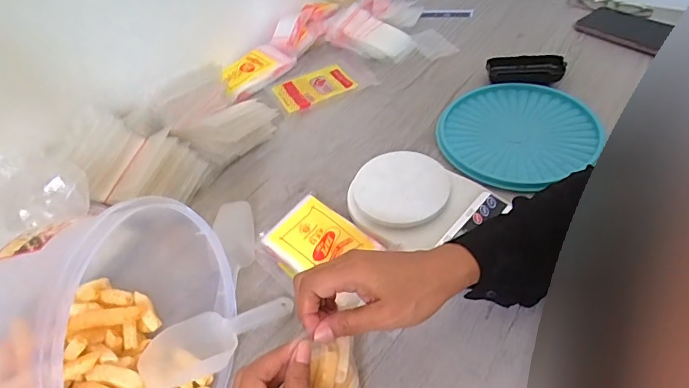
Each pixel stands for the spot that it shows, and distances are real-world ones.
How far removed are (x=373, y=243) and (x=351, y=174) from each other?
13.0cm

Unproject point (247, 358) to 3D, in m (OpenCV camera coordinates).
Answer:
(-0.098, 0.166, 0.453)

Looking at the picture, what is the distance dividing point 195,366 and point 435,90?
52.7cm

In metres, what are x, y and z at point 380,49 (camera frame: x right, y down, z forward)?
(0.060, -0.243, 0.751)

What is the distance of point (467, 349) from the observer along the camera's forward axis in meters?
0.432

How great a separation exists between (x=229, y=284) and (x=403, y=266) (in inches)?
7.40

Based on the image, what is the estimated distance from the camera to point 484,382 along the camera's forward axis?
0.405 meters

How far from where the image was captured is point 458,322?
44.9 cm

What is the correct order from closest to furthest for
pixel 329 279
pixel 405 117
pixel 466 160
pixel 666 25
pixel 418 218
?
pixel 329 279
pixel 418 218
pixel 466 160
pixel 405 117
pixel 666 25

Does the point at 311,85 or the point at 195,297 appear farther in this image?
the point at 311,85

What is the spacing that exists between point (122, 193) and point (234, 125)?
0.549ft

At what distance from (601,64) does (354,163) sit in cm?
44.0

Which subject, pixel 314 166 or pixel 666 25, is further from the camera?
pixel 666 25

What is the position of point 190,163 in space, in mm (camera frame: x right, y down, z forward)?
(-206, -41, 597)

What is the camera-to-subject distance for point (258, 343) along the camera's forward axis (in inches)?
18.14

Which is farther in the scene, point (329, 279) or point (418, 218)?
point (418, 218)

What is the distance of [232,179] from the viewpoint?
612mm

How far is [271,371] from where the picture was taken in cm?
31.2

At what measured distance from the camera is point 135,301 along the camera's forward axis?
0.452 meters

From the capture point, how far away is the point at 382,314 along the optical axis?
1.124 feet

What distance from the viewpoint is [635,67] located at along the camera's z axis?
2.301 feet

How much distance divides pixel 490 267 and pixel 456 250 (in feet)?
0.197

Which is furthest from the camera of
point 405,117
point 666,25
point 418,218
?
point 666,25
